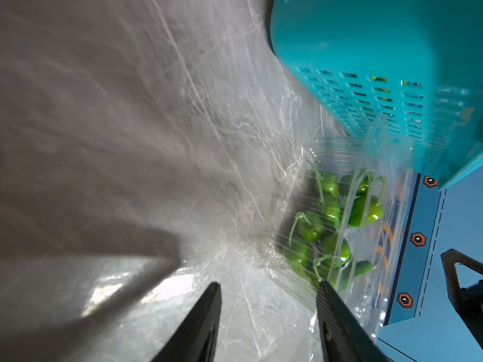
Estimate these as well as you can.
Straight-line range from the fingertips to the teal perforated basket near (395, 47): 0.106 m.
